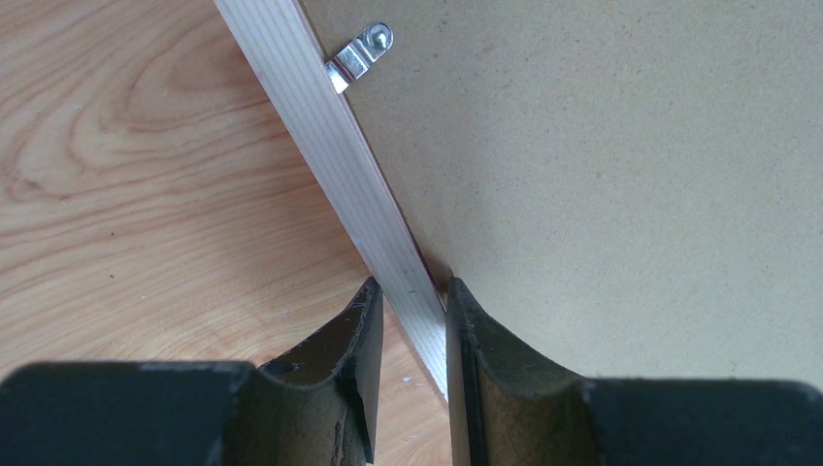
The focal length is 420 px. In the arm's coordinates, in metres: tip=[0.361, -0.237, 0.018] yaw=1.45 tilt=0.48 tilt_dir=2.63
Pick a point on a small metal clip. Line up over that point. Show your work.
Small metal clip: at (358, 55)
Where the gripper would land: (415, 285)
Gap right in the image: about -0.017 m
Gap up in the image: about 0.075 m
Image right, in the arm's axes = (cos(yaw), sin(yaw)) = (cos(1.45), sin(1.45)) = (0.121, 0.993)
Image up, in the arm's axes = (-sin(yaw), cos(yaw)) = (-0.993, 0.121)
Move = gap right * image right + gap up * image up = -0.017 * (0.121, 0.993) + 0.075 * (-0.993, 0.121) = (-0.077, -0.008) m
New position = tip + move = (0.361, -0.237) + (-0.077, -0.008) = (0.284, -0.245) m
Distance to move = sqrt((-0.077)^2 + (-0.008)^2) = 0.077 m
Already lined up (within 0.02 m)? 0.077 >= 0.02, so no
